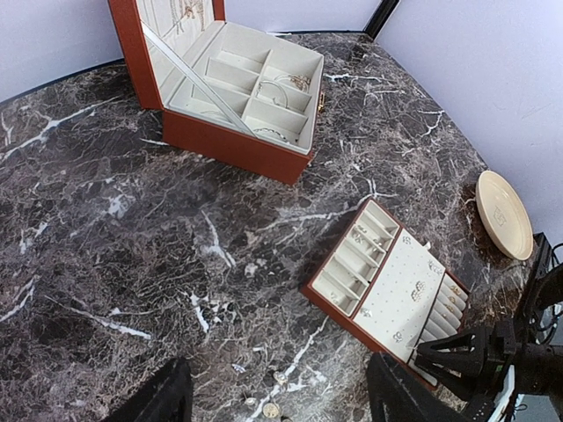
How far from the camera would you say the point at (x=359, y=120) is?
roughly 48.3 cm

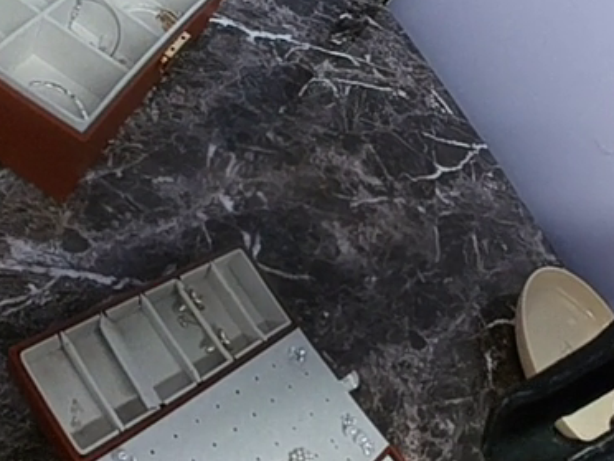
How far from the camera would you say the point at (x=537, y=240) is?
roughly 59.9 cm

